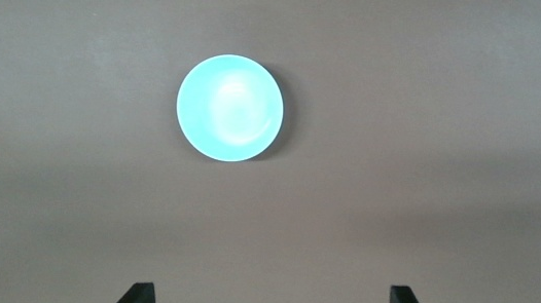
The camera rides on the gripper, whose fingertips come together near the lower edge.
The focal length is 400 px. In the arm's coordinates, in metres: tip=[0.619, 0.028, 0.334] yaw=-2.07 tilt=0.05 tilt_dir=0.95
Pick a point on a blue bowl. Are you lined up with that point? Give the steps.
Blue bowl: pixel (230, 107)
Going straight down, the gripper lands at: (303, 167)
Error right in the picture ≈ -0.086 m
Error up in the picture ≈ 0.077 m
Picture right, in the arm's axes = (cos(yaw), sin(yaw)) = (cos(-2.07), sin(-2.07)) = (-0.479, -0.878)
Picture up, in the arm's axes = (-sin(yaw), cos(yaw)) = (0.878, -0.479)
Move = error right × picture right + error up × picture up = -0.086 × (-0.479, -0.878) + 0.077 × (0.878, -0.479) = (0.109, 0.039) m
Goal = tip + move = (0.619, 0.028) + (0.109, 0.039) = (0.728, 0.067) m
Distance to move = √(0.109² + 0.039²) = 0.116 m
Lined up (within 0.02 m)? 0.116 ≥ 0.02, so no
